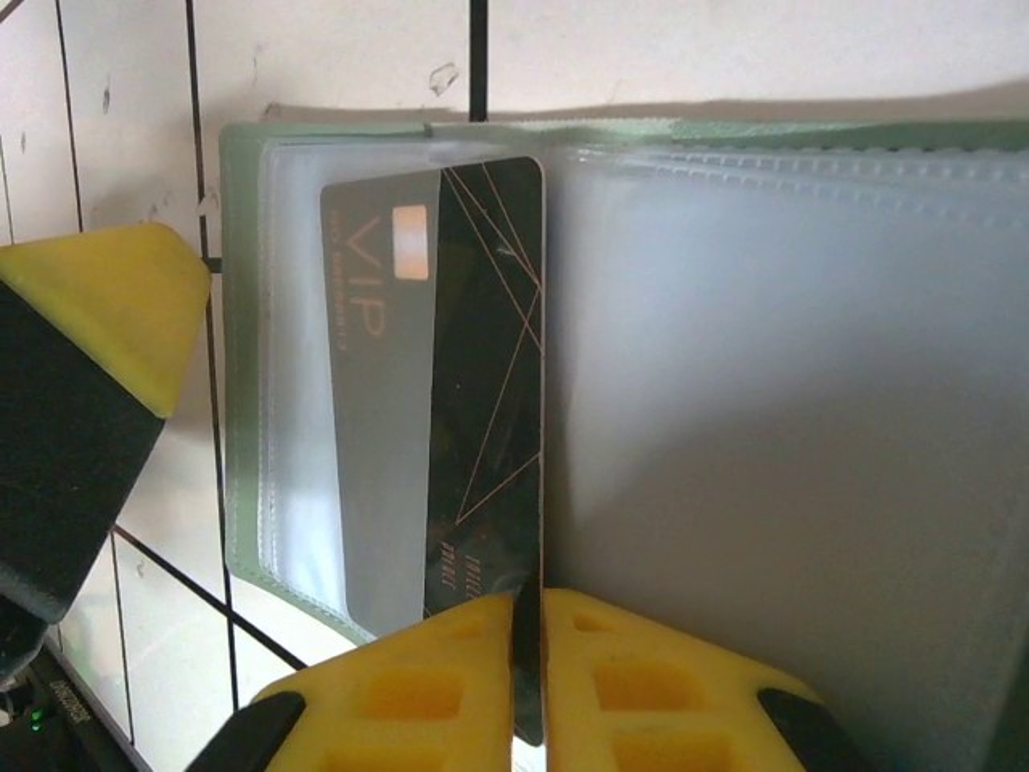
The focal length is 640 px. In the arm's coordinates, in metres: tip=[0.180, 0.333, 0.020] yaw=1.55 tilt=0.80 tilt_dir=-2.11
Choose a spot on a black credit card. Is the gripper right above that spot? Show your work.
Black credit card: pixel (468, 404)
Going straight down, the gripper lands at: (553, 613)
Gap right in the picture ≈ -0.014 m
Gap up in the picture ≈ 0.032 m
Picture right, in the arm's axes = (cos(yaw), sin(yaw)) = (cos(1.55), sin(1.55)) = (0.021, 1.000)
Picture up, in the arm's axes = (-sin(yaw), cos(yaw)) = (-1.000, 0.021)
Move = gap right · picture right + gap up · picture up = -0.014 · (0.021, 1.000) + 0.032 · (-1.000, 0.021) = (-0.032, -0.013) m
New position = tip + move = (0.180, 0.333) + (-0.032, -0.013) = (0.148, 0.320) m
Length of the move = √((-0.032)² + (-0.013)²) = 0.035 m
Lined up (within 0.02 m)? 0.035 ≥ 0.02, so no
